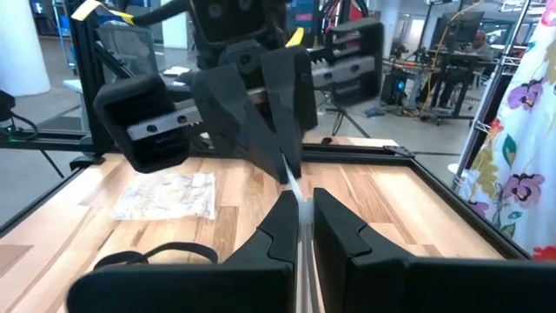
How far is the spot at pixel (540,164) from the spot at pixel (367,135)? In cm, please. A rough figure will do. ~225 cm
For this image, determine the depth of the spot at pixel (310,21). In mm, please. ~878 mm
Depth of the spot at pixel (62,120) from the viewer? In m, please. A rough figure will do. ~2.88 m
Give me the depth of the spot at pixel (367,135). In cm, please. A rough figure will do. ~336 cm
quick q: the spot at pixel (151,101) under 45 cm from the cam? yep
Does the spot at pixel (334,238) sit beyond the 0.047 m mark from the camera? yep
